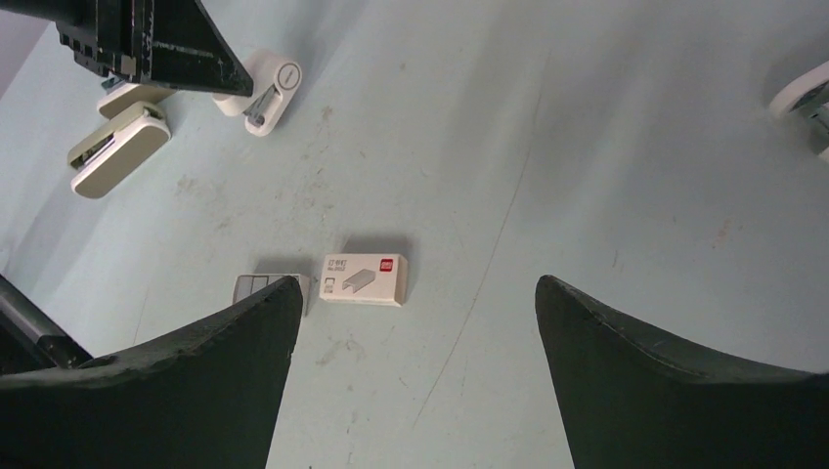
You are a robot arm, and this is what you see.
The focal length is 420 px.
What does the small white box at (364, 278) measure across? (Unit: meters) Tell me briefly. The small white box at (364, 278) measures 0.031 m across.
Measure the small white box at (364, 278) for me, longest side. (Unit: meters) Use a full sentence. The longest visible dimension of the small white box at (364, 278) is 0.058 m.
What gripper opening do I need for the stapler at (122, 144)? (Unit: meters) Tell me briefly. The true width of the stapler at (122, 144) is 0.049 m.
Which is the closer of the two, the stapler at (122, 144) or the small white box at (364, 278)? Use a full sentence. Of the stapler at (122, 144) and the small white box at (364, 278), the one in front from the camera's view is the small white box.
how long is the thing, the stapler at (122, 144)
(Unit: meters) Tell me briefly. Physically, the stapler at (122, 144) is about 0.107 m in length.
